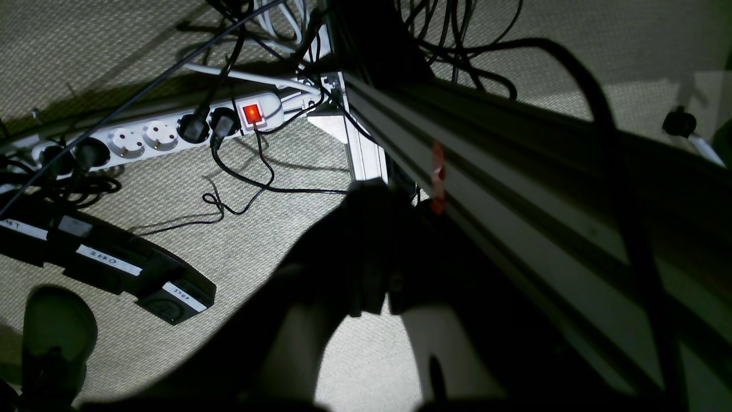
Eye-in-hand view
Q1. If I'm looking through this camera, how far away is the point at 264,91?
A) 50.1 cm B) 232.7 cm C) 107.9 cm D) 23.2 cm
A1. A

